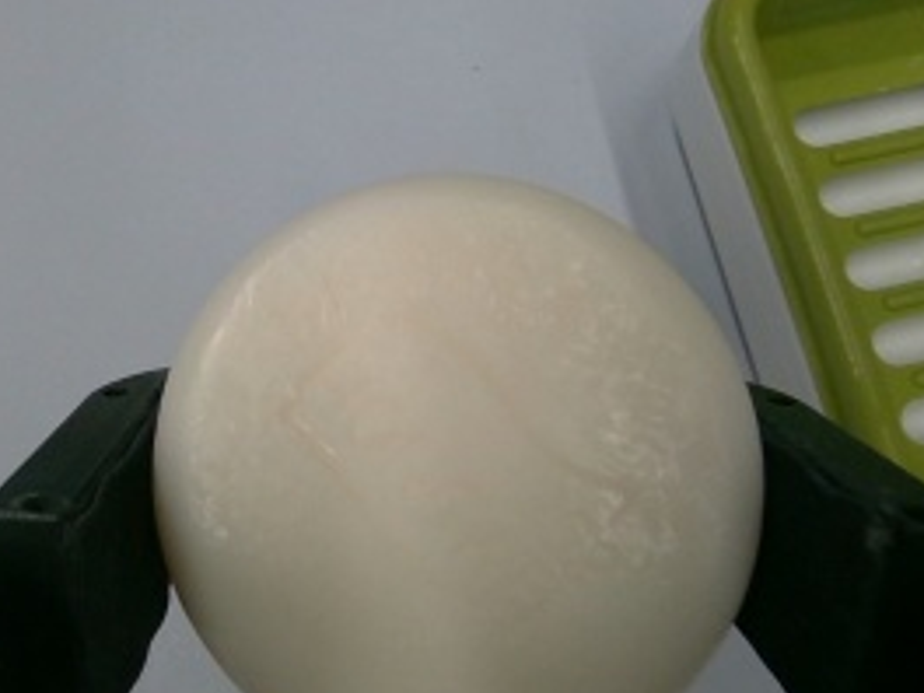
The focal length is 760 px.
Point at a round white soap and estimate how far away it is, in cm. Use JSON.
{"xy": [460, 460], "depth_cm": 7.2}
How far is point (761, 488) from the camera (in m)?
0.08
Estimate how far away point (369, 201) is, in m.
0.08
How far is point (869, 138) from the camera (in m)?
0.17
